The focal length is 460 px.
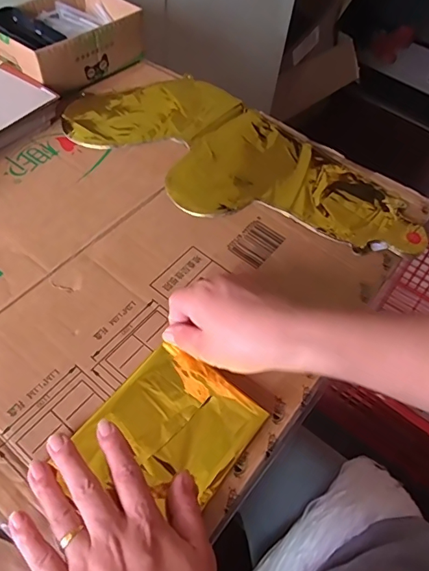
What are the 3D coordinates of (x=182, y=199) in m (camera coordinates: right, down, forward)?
(-0.035, -0.094, 0.496)

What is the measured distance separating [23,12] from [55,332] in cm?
49.4

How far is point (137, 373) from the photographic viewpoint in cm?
37.9

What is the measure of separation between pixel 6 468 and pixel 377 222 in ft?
1.38

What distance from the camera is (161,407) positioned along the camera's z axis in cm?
36.5

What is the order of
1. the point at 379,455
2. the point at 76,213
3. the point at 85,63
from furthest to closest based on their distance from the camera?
1. the point at 379,455
2. the point at 85,63
3. the point at 76,213

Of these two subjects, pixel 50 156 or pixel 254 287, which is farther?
pixel 50 156

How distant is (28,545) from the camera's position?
0.951 feet

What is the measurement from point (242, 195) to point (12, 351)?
0.29m

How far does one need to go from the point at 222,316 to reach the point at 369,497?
0.33 meters

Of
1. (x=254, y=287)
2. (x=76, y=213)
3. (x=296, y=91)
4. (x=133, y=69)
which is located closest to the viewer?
(x=254, y=287)

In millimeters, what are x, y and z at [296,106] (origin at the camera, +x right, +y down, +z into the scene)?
(322, -705, 1782)

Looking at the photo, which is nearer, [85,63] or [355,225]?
[355,225]

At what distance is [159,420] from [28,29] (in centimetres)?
54.6

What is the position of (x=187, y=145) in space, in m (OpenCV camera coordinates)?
(-0.034, -0.174, 0.558)

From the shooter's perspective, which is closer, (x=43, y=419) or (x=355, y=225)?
(x=43, y=419)

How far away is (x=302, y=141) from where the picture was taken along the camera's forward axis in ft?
1.93

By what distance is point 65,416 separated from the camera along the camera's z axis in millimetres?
360

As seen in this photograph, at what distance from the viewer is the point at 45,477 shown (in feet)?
1.06

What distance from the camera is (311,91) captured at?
1.78 meters

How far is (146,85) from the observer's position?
2.122ft

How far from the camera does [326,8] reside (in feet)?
5.37

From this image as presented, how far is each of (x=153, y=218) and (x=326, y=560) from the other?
39.1 cm
